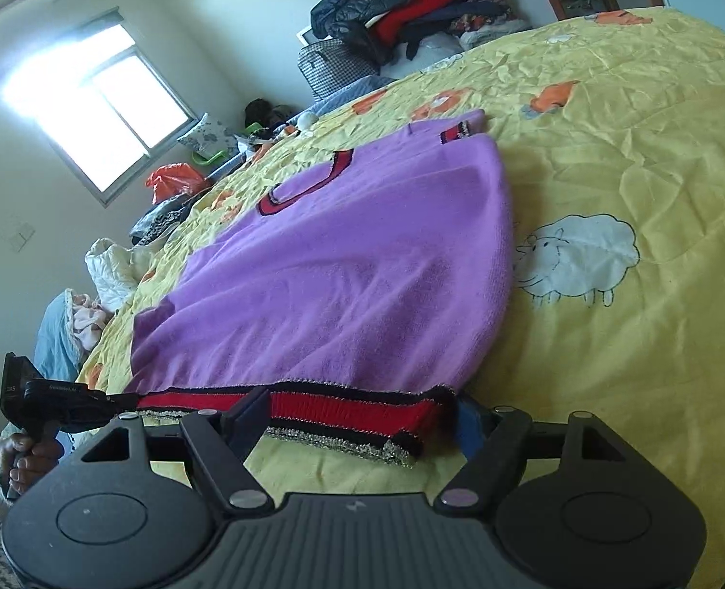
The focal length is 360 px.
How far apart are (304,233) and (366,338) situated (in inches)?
5.35

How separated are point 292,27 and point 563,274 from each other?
2.990 metres

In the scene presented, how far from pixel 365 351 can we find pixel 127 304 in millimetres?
819

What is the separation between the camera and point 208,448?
0.233 ft

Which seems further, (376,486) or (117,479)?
(376,486)

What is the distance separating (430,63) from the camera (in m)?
1.690

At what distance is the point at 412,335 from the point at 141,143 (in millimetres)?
2836

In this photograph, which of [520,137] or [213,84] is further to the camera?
[213,84]

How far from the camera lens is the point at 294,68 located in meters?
2.518

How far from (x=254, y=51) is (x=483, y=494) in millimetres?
3350

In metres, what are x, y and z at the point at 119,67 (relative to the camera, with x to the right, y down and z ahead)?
(-1.944, -1.871, 1.968)

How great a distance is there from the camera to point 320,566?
40 mm

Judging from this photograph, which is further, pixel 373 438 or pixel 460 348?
pixel 460 348

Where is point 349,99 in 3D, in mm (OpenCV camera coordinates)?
(-39, -627, 1036)

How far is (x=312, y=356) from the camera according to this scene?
18.3cm

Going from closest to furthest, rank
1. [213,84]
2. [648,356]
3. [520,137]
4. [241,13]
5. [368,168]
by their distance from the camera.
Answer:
[648,356], [520,137], [368,168], [241,13], [213,84]

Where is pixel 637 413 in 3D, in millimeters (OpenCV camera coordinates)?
(102, 42, 99)

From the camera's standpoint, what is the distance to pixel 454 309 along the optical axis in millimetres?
167

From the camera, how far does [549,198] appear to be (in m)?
0.200

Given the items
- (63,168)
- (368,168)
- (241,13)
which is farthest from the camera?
(241,13)

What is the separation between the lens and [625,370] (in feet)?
0.368

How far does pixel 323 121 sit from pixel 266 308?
736 millimetres

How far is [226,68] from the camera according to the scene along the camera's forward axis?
2667 mm
